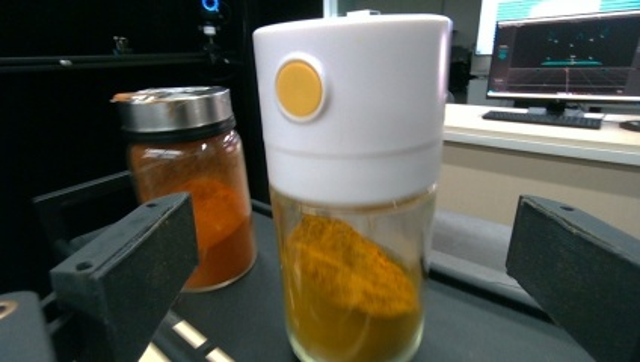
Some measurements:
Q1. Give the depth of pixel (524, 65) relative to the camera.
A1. 63in.

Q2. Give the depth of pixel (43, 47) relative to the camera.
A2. 38in.

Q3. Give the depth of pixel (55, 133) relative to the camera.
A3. 40in.

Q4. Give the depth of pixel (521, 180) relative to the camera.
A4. 53in.

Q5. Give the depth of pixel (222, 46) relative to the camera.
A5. 52in.

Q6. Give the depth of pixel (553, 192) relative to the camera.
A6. 51in.

